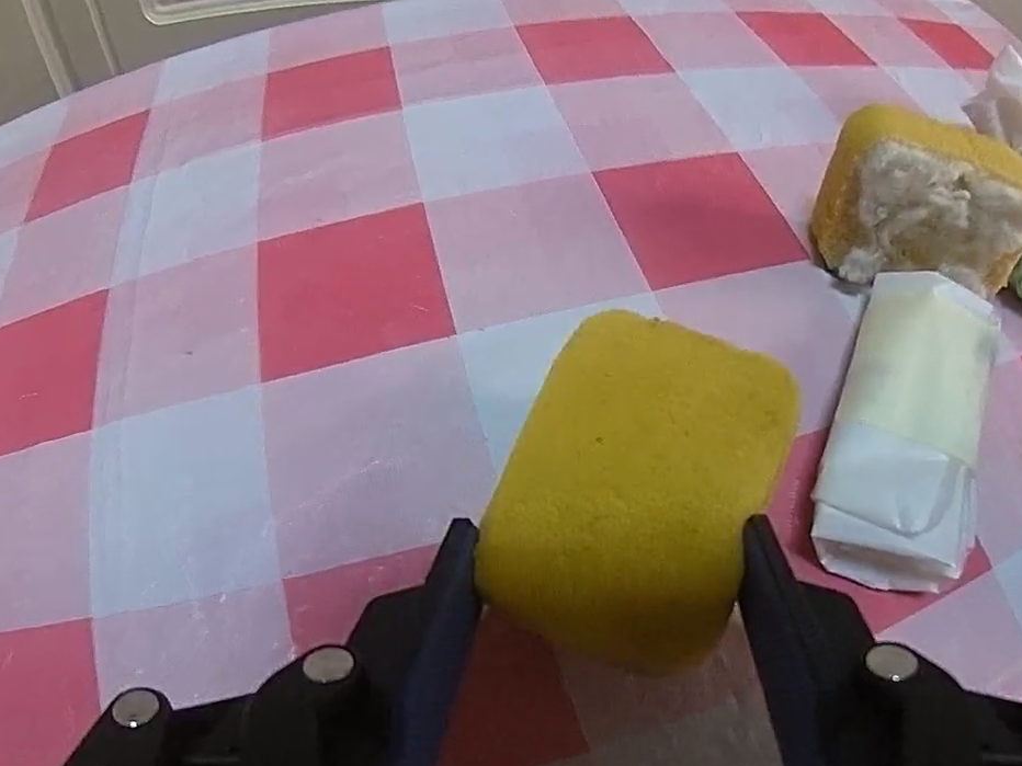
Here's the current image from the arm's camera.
To slide the folded white packet at (906, 439) until it touches the yellow sponge, which way, left or right, must the folded white packet at (906, 439) be pushed as seen in the image?
Answer:
Left.
Suppose the yellow sponge gets carried past the folded white packet at (906, 439) to its far side. Would it go left or right across the image?
Answer:
Right.
